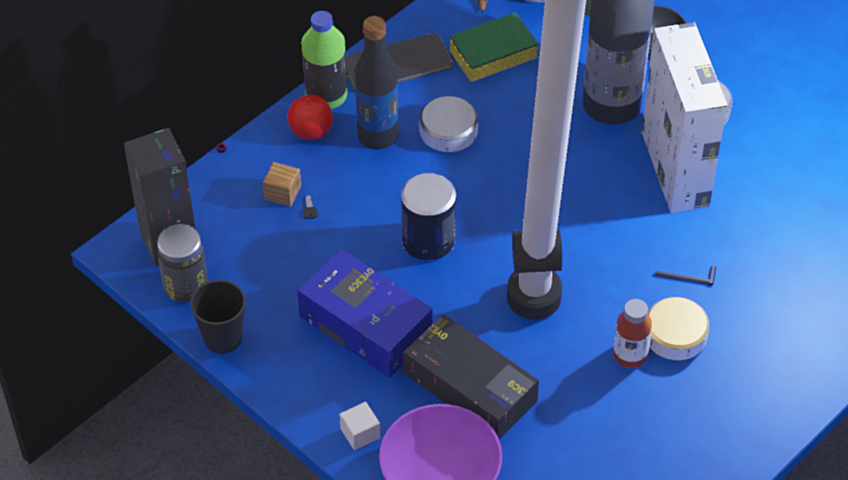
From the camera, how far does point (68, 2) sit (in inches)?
119.52

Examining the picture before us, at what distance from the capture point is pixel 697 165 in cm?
284.0

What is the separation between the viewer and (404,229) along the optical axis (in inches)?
111.63

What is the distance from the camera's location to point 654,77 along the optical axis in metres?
2.879

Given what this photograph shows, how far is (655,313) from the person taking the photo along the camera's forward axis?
9.068 feet

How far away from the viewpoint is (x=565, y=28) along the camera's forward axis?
7.360 feet

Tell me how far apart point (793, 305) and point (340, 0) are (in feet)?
3.695

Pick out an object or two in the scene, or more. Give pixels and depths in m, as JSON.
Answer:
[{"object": "jar", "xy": [181, 261], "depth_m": 2.748}, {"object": "bottle", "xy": [632, 334], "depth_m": 2.694}]

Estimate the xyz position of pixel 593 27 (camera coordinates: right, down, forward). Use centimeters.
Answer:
(23.8, -29.9, 289.1)

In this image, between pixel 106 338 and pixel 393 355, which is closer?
pixel 393 355

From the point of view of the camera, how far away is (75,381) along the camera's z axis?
11.964 ft

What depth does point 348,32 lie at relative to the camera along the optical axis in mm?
3660

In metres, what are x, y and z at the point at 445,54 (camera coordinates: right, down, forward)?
(0.032, -0.279, 3.094)

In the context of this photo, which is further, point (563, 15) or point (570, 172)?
point (570, 172)

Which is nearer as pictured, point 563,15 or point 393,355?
point 563,15

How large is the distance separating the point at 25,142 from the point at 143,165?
501 millimetres

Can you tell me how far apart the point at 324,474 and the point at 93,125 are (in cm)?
86.0

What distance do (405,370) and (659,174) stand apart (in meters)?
0.494
